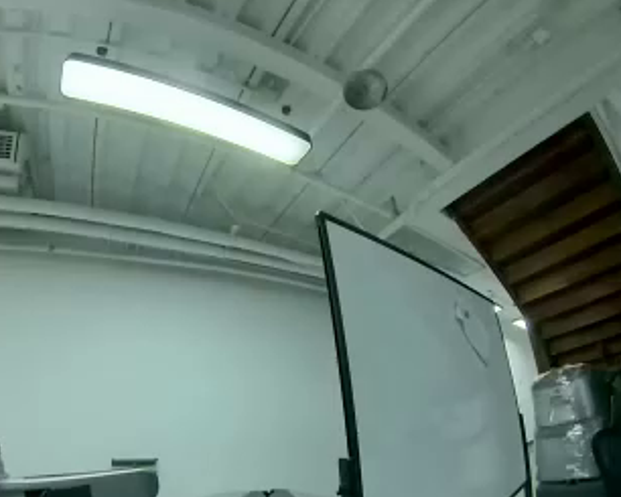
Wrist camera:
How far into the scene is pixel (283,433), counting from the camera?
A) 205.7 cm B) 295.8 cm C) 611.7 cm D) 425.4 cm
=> A
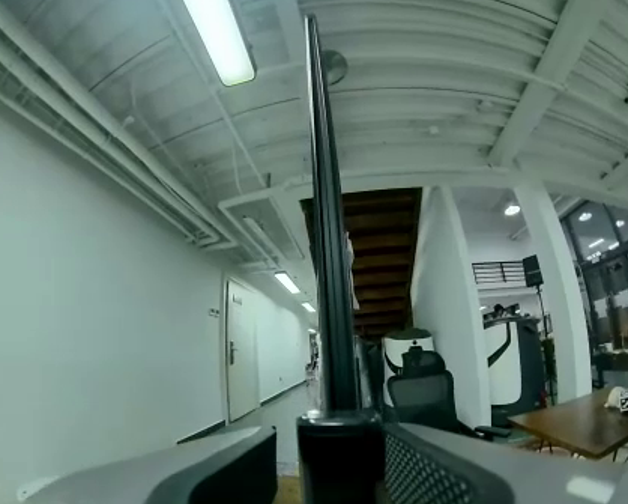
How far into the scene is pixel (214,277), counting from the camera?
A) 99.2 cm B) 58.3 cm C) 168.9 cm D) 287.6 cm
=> D
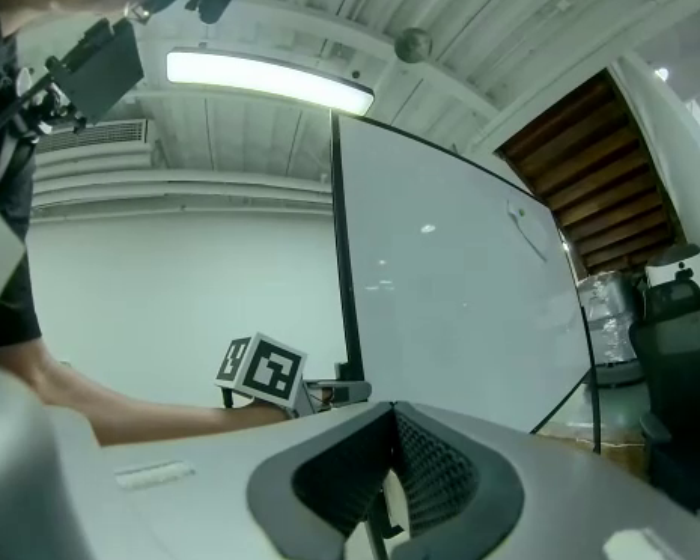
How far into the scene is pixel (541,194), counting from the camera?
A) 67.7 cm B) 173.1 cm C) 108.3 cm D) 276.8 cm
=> B
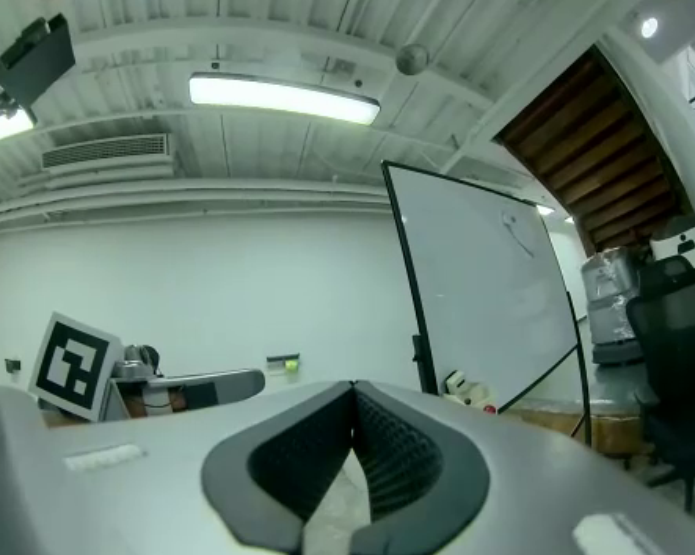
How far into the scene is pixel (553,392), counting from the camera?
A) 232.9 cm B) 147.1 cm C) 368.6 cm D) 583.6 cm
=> B
